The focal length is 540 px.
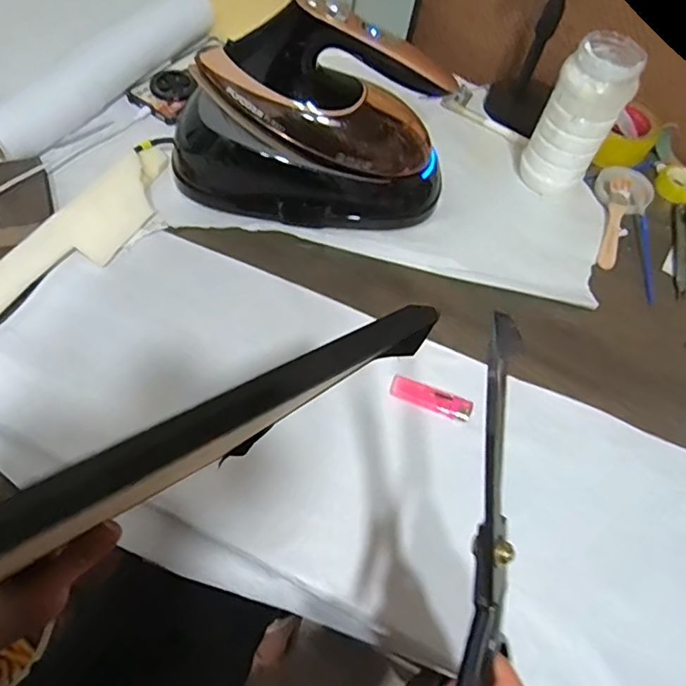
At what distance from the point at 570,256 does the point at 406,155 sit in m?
0.224

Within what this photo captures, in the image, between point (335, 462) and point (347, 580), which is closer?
point (347, 580)

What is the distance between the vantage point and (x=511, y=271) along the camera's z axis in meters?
0.609

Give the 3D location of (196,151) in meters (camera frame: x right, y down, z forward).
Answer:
(-0.158, -0.207, 0.581)

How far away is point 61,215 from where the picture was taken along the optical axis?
0.524 m

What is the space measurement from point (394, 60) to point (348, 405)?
0.333 metres

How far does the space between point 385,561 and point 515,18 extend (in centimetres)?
71.6

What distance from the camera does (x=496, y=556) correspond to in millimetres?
263

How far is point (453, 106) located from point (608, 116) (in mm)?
228

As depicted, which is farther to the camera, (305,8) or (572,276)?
(572,276)

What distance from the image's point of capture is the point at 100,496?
6.39 inches

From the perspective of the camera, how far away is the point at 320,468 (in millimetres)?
480

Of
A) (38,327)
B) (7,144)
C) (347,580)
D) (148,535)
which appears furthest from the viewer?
(7,144)

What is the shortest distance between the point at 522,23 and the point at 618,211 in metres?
0.296

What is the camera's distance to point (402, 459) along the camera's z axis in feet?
1.600

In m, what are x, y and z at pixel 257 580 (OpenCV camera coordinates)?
(-0.075, 0.208, 0.473)

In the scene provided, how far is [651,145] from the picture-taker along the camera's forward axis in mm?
721

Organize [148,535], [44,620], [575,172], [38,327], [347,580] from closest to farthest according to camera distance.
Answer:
[44,620] → [347,580] → [148,535] → [38,327] → [575,172]

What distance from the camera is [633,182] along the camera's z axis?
2.237 feet

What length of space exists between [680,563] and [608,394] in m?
0.163

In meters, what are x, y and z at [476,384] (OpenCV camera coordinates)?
(0.129, 0.040, 0.521)

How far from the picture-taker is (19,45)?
0.696 meters

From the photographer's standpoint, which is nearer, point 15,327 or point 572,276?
point 15,327
